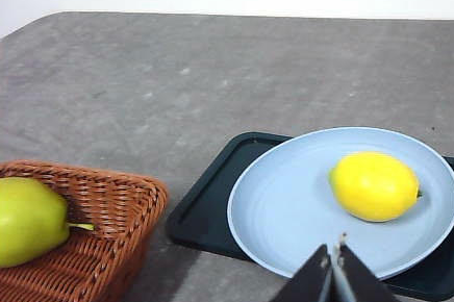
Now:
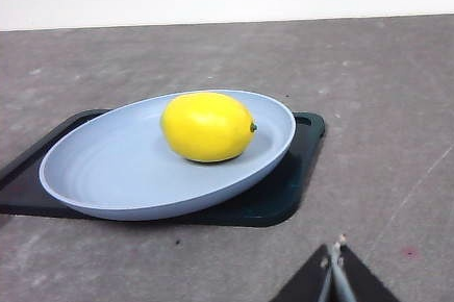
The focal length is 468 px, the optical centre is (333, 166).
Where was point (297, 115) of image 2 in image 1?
[451, 163]
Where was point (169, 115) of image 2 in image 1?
[342, 175]
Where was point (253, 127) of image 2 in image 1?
[419, 194]
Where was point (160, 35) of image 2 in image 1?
[294, 32]
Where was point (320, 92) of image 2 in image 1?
out of view
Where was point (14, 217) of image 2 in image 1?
[201, 253]
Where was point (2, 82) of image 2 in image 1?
[157, 83]
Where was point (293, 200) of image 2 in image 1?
out of view
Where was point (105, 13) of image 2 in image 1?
[240, 2]
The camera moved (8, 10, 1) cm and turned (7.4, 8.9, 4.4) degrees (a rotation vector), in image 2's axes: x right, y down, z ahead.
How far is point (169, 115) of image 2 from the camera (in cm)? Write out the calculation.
Same point in image 1: (342, 175)
Lens distortion: small
Corrected for the turn = (342, 175) rotated by (-7.4, -8.9, -4.4) degrees = (272, 238)
Disparity in y = 238 − 115 = 123 px
Pixels from centre = 238 − 166 = 72 px
Depth = (focal length × move down − pixels from centre × move ahead) / disparity = (468 × 10 − 72 × 1) / 123 = (4680 − 72) / 123 = 4608 / 123 = 37.5 cm
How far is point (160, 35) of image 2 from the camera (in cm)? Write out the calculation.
Same point in image 1: (294, 32)
Lens distortion: small
Corrected for the turn = (294, 32) rotated by (-7.4, -8.9, -4.4) degrees = (213, 99)
Disparity in y = 99 − 35 = 64 px
Pixels from centre = 99 − 166 = -67 px
Depth = (focal length × move down − pixels from centre × move ahead) / disparity = (468 × 10 − (-67) × 1) / 64 = (4680 − (-67)) / 64 = 4747 / 64 = 74.2 cm
